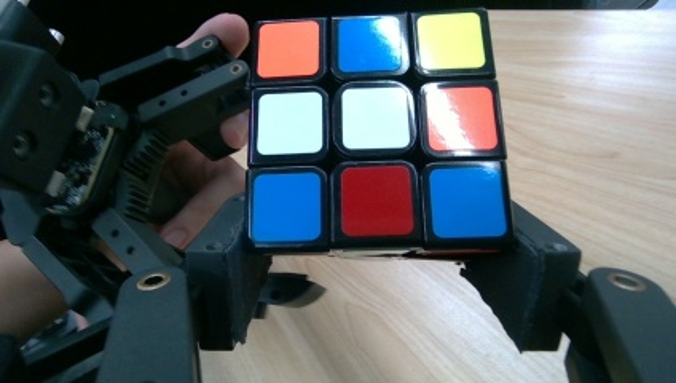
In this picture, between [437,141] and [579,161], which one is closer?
[437,141]

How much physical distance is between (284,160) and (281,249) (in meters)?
0.020

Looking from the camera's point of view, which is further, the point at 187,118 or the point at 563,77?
the point at 563,77

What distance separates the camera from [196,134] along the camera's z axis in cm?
15.6

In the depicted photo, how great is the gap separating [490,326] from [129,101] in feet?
0.727

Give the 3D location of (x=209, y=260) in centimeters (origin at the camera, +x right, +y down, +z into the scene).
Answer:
(-2.5, 1.4, 6.8)

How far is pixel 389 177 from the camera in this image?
7.7cm

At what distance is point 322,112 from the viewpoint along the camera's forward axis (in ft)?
0.262

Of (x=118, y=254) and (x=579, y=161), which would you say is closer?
(x=118, y=254)

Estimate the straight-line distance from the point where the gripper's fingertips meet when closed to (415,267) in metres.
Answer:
0.152

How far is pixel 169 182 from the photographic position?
0.180 m

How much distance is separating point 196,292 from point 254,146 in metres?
0.034

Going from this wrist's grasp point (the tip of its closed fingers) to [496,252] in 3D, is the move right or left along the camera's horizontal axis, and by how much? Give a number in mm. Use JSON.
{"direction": "right", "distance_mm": 29}

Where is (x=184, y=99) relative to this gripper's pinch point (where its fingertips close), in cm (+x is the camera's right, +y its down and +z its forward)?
(-7.1, -4.3, 2.7)

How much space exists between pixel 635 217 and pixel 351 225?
0.775 feet

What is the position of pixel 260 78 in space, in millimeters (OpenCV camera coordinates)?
(-18, -27, 82)

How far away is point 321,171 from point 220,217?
0.087 feet

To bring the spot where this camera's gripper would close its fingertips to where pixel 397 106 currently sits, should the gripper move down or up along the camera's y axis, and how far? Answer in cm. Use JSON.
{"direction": "up", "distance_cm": 2.6}

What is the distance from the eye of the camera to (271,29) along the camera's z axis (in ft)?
0.279

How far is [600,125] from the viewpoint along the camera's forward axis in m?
0.288

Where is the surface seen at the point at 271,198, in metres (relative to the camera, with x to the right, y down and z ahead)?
(-0.015, 0.002, 0.077)

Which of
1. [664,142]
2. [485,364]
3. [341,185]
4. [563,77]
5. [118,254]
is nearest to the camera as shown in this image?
[341,185]

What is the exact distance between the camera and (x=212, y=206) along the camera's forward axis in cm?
17.9

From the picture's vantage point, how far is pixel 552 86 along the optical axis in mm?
348

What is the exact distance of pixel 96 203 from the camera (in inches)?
5.14

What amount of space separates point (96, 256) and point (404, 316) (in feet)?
0.570

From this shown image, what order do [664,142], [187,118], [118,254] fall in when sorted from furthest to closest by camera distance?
[664,142]
[187,118]
[118,254]
